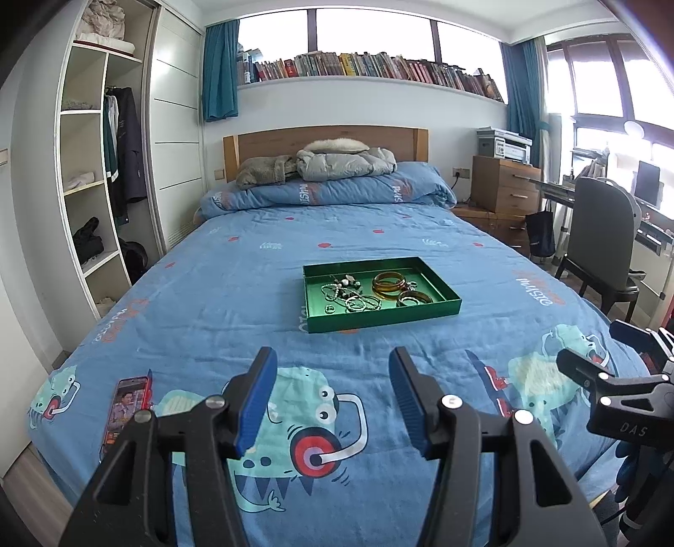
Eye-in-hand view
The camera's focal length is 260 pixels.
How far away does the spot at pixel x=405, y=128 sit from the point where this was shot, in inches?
64.7 inches

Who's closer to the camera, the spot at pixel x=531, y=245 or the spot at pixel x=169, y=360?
the spot at pixel x=169, y=360

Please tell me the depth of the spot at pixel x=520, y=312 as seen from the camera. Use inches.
18.1 inches

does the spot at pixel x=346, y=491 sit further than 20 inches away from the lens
no

